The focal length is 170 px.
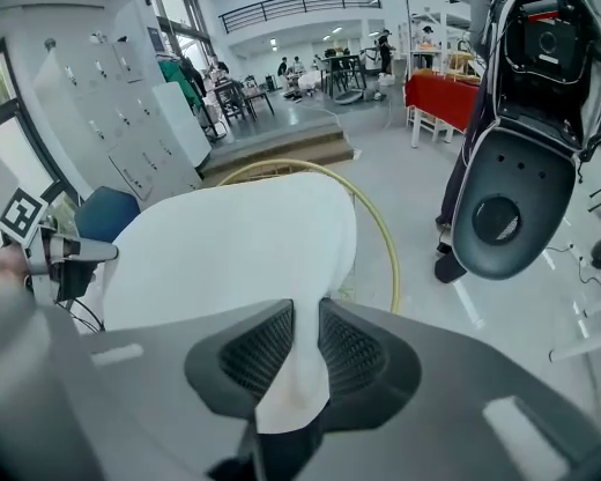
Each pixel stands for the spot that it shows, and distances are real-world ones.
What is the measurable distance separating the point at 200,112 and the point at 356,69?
310.9 cm

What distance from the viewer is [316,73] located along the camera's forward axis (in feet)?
11.537

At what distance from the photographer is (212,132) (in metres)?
2.409

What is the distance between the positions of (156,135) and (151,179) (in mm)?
461

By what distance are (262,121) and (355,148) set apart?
161.4 centimetres

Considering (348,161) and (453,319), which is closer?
(453,319)

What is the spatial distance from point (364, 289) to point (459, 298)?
504 mm

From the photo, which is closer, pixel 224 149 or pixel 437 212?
pixel 437 212

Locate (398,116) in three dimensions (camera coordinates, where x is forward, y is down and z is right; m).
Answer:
(1.793, -1.641, 1.318)

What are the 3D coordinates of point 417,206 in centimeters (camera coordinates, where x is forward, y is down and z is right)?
(108.1, -22.5, 83.6)

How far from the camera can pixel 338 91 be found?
277.7cm

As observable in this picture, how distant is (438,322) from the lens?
2.199 feet

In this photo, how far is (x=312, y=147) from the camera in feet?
5.762

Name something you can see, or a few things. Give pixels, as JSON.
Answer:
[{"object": "cushion", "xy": [238, 244]}]

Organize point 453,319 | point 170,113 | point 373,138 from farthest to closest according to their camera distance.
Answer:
point 373,138 > point 170,113 > point 453,319

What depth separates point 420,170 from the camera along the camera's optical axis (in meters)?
1.288

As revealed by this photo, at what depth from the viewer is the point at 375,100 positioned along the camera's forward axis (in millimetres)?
1998

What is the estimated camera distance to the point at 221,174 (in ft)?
6.196
